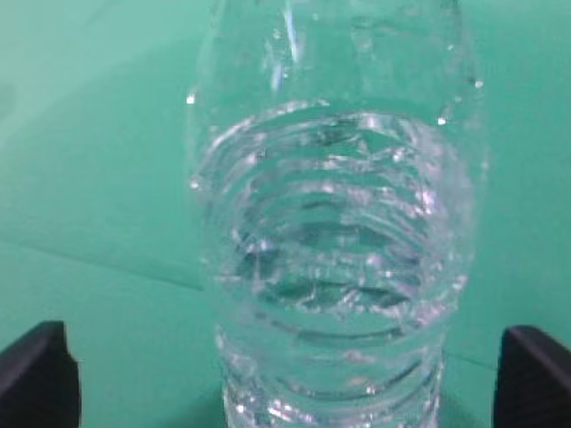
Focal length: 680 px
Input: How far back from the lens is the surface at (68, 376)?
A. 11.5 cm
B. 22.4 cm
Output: A
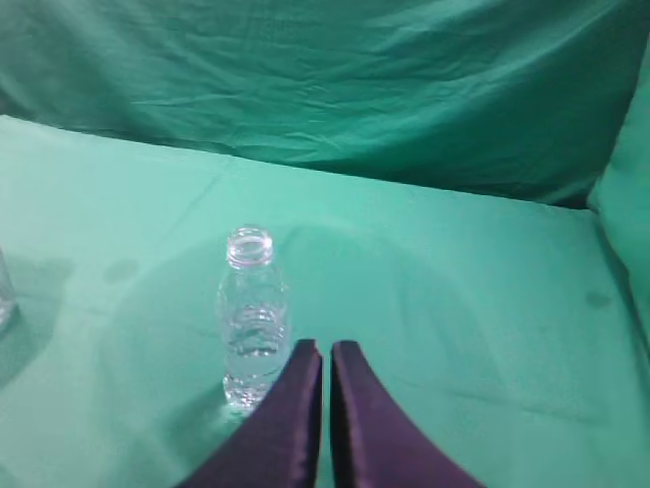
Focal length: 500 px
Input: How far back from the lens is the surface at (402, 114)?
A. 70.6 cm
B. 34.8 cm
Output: A
